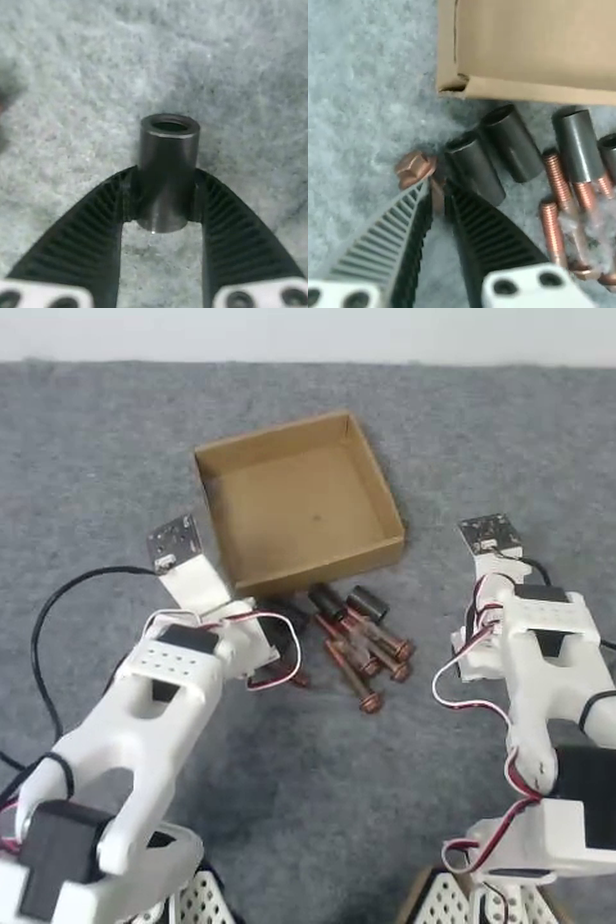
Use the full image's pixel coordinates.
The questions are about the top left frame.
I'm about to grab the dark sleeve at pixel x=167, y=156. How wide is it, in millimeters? 17 mm
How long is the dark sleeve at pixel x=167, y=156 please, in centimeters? 3.7 cm
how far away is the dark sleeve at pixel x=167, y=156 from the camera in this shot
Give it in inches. 4.0 in
